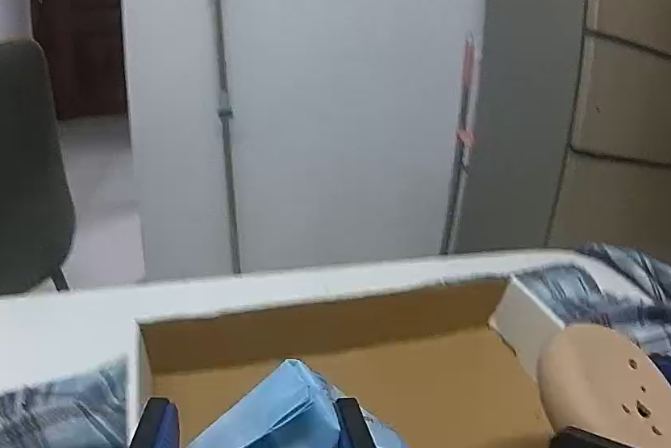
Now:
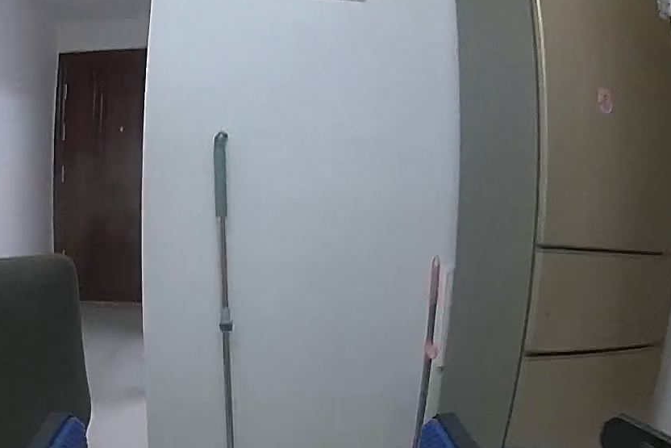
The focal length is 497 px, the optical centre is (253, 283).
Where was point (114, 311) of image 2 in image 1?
[100, 126]
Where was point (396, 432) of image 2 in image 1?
[415, 236]
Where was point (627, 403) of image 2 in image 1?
[669, 230]
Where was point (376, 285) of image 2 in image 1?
[394, 69]
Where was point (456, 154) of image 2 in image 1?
out of view
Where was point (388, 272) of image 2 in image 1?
[407, 56]
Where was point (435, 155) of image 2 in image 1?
out of view
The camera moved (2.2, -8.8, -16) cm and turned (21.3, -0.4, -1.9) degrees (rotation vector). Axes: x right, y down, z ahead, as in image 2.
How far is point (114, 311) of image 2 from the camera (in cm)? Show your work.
In image 1: (100, 126)
Lens distortion: too large to triangulate
Estimated depth ≈ 404.0 cm
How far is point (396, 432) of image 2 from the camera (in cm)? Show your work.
In image 1: (415, 236)
Lens distortion: too large to triangulate
Estimated depth ≈ 157.8 cm
